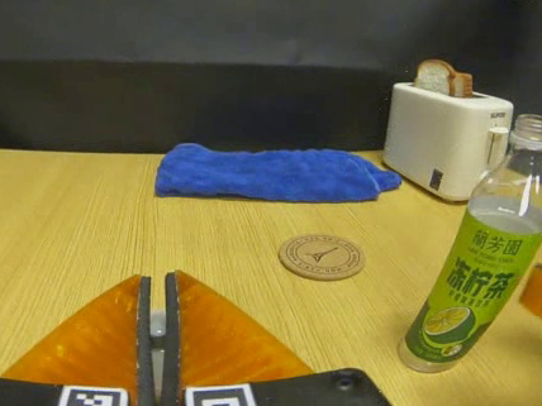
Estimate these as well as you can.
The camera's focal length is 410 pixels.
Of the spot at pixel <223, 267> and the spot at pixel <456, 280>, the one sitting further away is the spot at pixel <223, 267>.
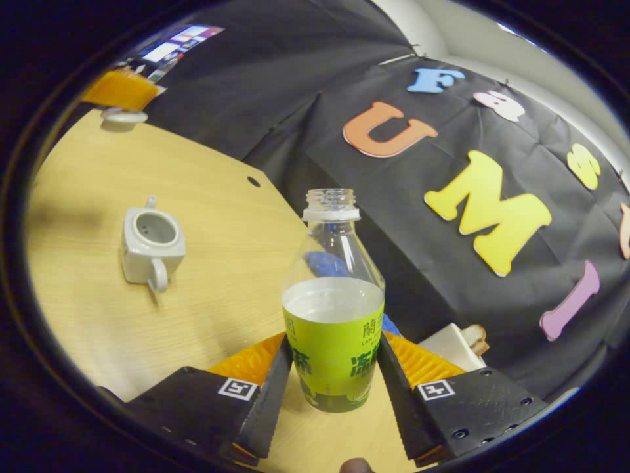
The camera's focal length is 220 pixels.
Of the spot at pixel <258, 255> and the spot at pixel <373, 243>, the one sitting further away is the spot at pixel <373, 243>.
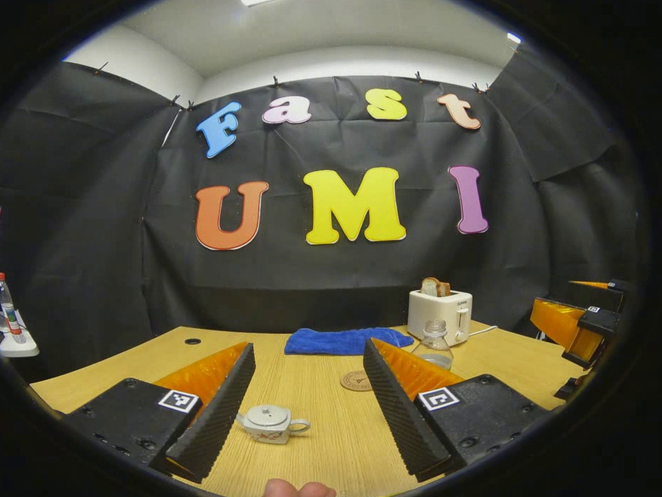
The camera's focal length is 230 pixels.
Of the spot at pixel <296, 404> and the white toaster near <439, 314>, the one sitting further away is the white toaster near <439, 314>.
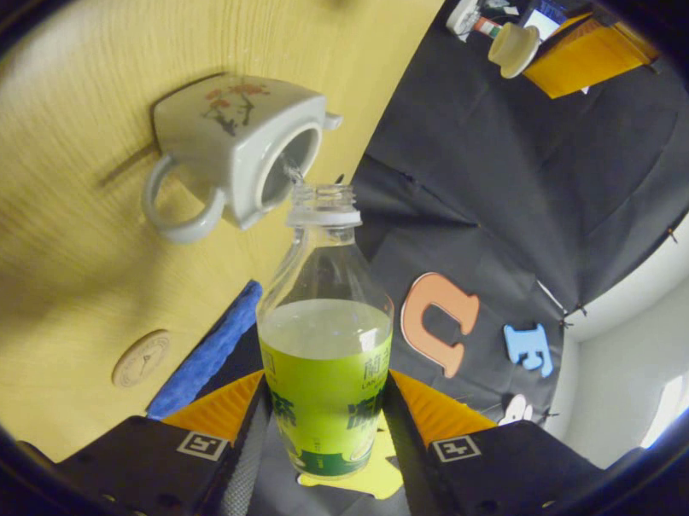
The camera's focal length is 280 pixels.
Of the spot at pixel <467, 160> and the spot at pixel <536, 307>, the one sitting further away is the spot at pixel <536, 307>.
